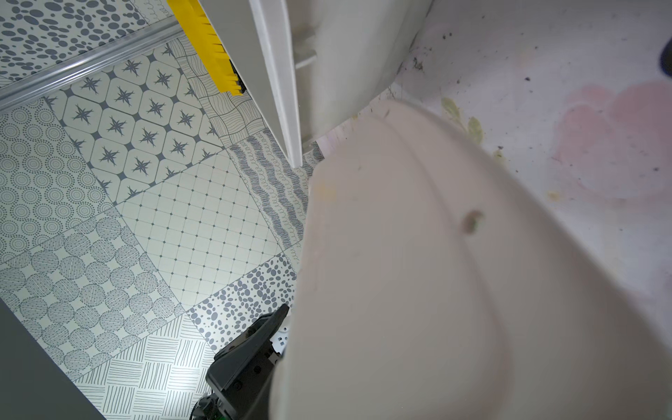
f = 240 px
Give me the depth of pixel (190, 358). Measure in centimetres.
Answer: 75.0 centimetres.
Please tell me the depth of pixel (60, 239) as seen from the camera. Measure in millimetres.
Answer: 637 millimetres.
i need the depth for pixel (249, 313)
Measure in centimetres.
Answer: 78.3 centimetres.
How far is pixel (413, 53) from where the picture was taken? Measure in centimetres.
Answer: 22.6 centimetres.
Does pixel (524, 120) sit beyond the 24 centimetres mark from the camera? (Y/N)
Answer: N.
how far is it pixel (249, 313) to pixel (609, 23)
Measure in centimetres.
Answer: 89.0 centimetres.
